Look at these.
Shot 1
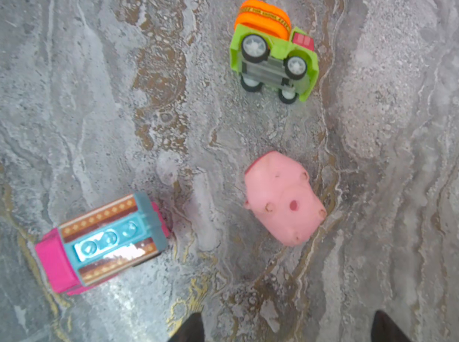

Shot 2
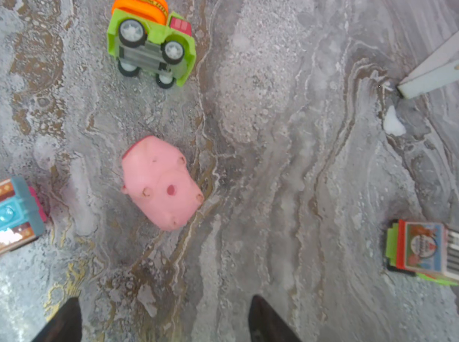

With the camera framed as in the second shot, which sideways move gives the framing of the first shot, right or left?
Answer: Left.
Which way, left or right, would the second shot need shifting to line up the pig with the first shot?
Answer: Right.
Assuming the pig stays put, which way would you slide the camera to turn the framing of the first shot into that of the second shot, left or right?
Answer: Right.
